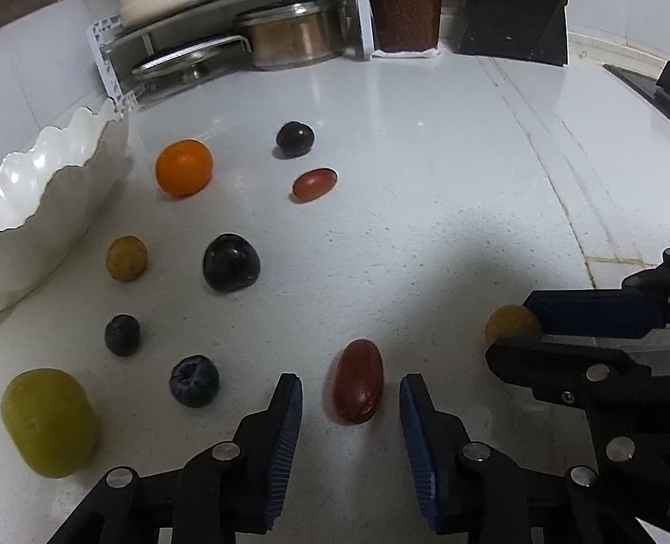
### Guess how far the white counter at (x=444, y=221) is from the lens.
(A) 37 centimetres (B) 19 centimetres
B

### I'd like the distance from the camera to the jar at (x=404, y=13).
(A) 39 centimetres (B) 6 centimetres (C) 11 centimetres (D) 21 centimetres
A

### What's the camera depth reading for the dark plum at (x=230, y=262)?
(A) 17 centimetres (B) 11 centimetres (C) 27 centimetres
A

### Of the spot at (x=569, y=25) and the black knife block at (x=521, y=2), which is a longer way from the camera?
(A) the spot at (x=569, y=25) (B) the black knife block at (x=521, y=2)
A

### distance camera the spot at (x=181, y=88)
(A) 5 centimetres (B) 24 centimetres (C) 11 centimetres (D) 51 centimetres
D

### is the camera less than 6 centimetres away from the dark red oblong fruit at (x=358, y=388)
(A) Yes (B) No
B

